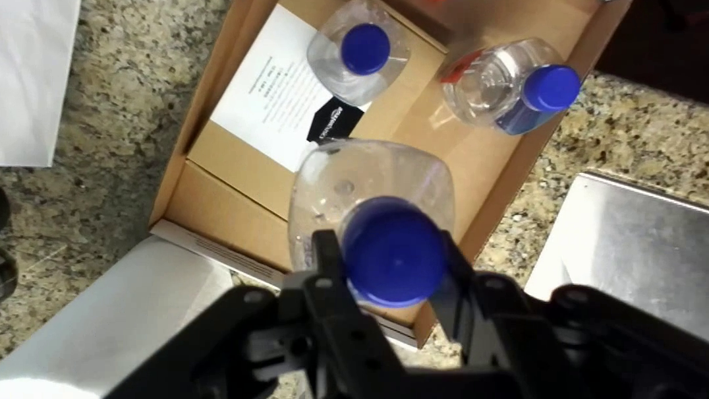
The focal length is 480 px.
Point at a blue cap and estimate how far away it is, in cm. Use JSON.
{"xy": [366, 44], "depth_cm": 29.6}
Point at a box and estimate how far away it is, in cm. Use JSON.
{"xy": [503, 11], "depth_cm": 47.4}
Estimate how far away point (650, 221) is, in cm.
53.3
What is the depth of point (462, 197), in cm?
52.9
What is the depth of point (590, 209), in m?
0.530
